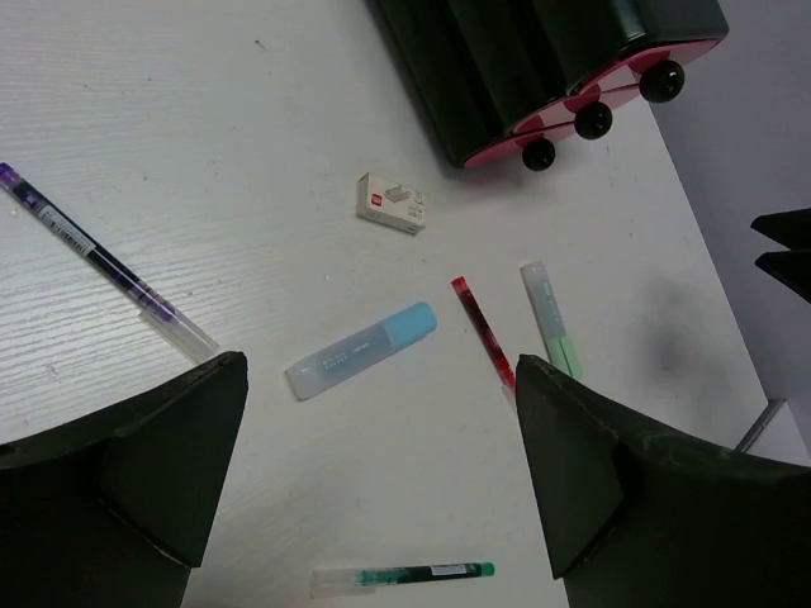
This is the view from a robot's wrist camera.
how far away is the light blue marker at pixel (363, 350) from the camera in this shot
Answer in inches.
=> 13.2 inches
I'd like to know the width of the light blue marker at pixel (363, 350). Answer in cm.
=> 2.5 centimeters
